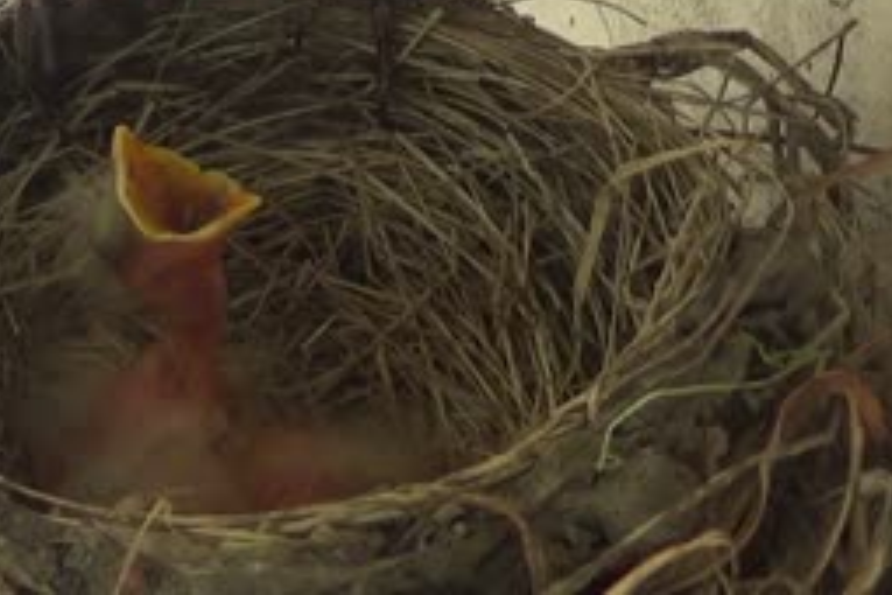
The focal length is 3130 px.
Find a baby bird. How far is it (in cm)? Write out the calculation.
Position in the image: (180, 365)
Edges: (82, 194), (271, 509)
Size in pixels = √((271 - 82)² + (509 - 194)²) = 367 px
True size ≈ 4.5 cm
Depth = focal length × true size / size in pixels = 3130 × 4.5 / 367 = 38.4 cm
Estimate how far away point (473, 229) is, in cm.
39.9
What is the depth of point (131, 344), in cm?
39.4
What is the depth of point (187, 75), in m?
0.414
